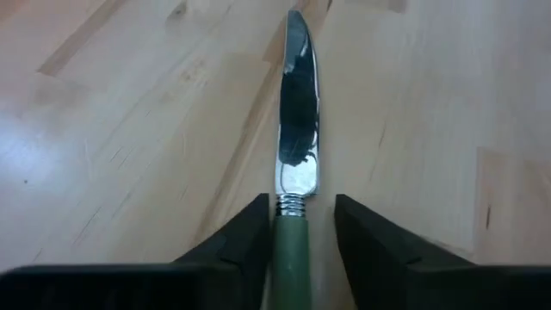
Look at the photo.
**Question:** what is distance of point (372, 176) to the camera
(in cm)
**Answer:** I'd say 9.9 centimetres.

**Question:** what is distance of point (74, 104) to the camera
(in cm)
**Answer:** Maybe 11.5 centimetres.

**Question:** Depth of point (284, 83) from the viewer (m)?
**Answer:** Around 0.108 metres.

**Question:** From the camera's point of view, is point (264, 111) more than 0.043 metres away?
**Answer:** yes

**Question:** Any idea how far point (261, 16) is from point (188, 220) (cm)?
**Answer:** Close to 9.9 centimetres.

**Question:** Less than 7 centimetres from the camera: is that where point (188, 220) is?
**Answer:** no

